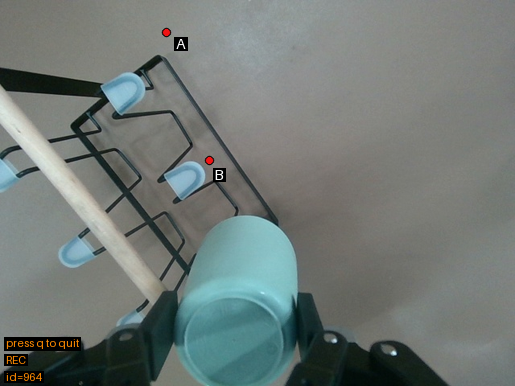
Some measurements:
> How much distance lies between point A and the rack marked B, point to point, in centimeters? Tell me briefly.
Measured point to point, point A and the rack marked B are 14.1 cm apart.
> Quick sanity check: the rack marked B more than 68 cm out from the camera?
No
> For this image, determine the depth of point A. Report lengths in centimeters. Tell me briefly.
Point A is at a depth of 32.1 cm.
